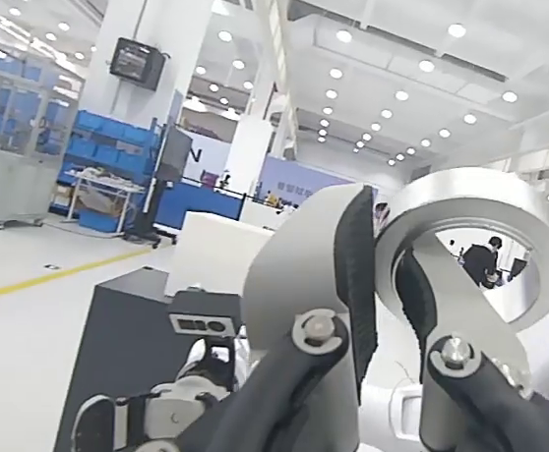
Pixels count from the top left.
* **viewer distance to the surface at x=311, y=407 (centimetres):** 9
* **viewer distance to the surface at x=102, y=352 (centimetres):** 132
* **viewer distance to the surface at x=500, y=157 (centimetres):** 798
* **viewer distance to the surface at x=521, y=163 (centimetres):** 782
